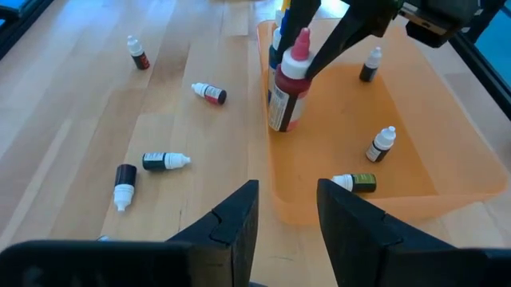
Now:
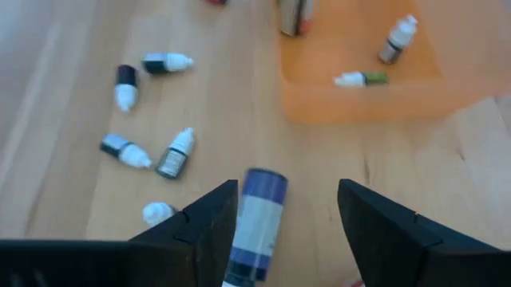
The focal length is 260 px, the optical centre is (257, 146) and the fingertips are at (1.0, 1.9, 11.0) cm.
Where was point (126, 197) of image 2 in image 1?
out of view
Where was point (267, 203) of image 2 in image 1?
out of view
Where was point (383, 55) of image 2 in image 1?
[369, 154]
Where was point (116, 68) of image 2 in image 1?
[117, 167]
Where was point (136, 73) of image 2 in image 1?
[135, 171]
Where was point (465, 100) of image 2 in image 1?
[453, 207]
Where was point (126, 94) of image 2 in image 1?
[123, 194]
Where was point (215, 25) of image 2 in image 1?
[213, 123]
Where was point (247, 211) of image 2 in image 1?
out of view
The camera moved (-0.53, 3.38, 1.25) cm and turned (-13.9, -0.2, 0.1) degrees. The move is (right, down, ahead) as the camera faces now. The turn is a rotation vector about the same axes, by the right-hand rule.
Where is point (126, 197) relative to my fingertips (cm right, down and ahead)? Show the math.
Match in image 1: out of view, so can't triangulate
Estimated depth ≈ 21.7 cm
Right of the camera ≈ -11.1 cm
Down from the camera ≈ 4.3 cm
Offset = (right, down, depth) - fingertips = (-11.1, 4.3, 21.7) - (1.0, 1.9, 11.0) = (-12.1, 2.4, 10.7) cm
Between the fingers? no
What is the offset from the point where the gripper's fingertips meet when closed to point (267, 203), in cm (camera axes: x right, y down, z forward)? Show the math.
Match in image 1: out of view, so can't triangulate
Estimated depth ≈ 18.3 cm
Right of the camera = (x - centre x) × depth / focal length = (267 - 257) × 18.3 / 260 = 0.7 cm
Down from the camera = (y - centre y) × depth / focal length = (203 - 146) × 18.3 / 260 = 4.0 cm
Offset = (right, down, depth) - fingertips = (0.7, 4.0, 18.3) - (1.0, 1.9, 11.0) = (-0.3, 2.1, 7.3) cm
Between the fingers? no
